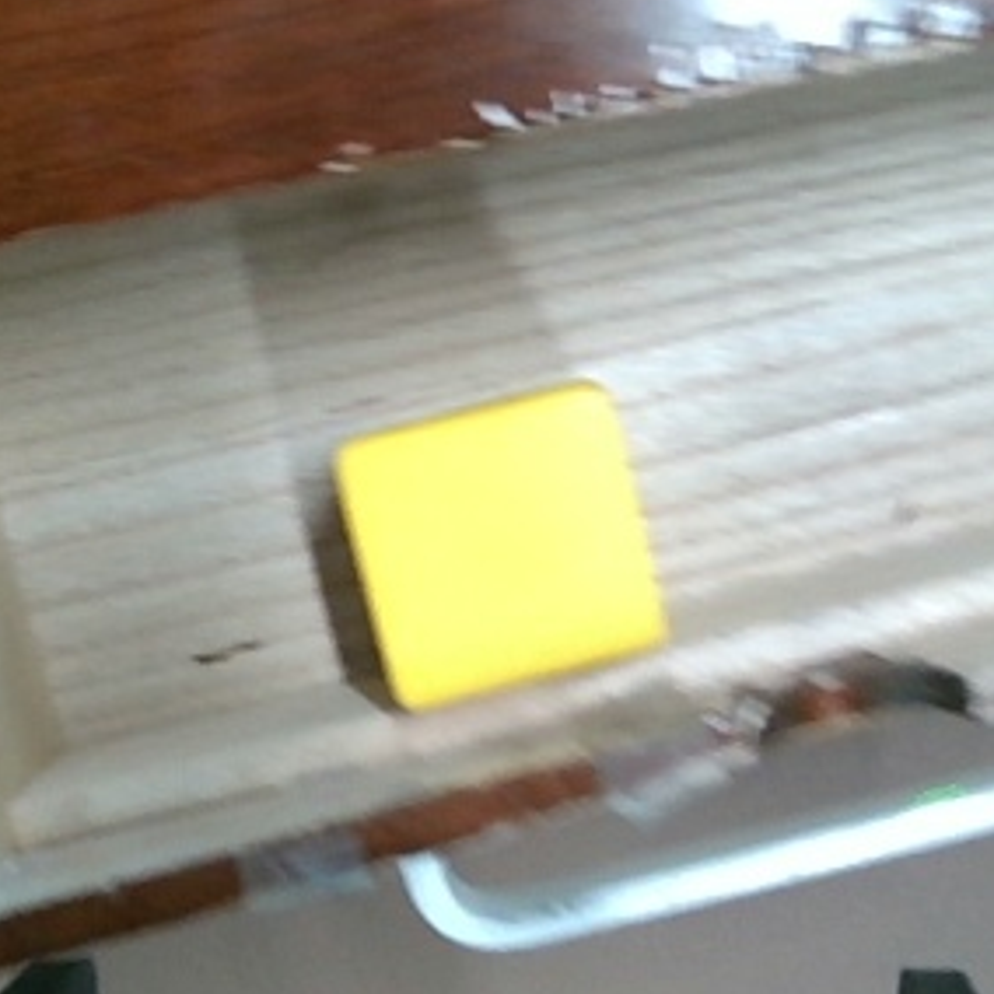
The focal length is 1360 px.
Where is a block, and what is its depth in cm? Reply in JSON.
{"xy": [491, 540], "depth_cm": 23.5}
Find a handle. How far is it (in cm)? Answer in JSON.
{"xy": [880, 838], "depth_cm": 27.5}
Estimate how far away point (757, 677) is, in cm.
24.9
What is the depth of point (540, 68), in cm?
19.3
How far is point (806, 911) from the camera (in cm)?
42.1
